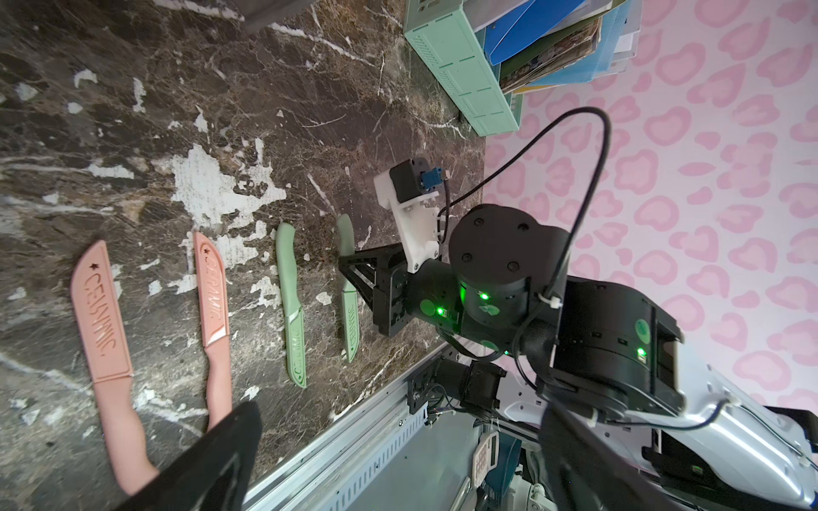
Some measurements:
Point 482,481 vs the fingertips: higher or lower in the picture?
In the picture, point 482,481 appears lower than the fingertips.
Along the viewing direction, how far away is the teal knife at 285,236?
The camera is 278 millimetres from the teal knife at 285,236.
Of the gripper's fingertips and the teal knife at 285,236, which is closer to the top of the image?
The teal knife at 285,236 is nearer the top of the image than the gripper's fingertips.
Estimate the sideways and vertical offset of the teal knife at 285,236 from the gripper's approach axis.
The in-plane displacement from the gripper axis to the teal knife at 285,236 amounts to 110 millimetres to the left and 23 millimetres down.
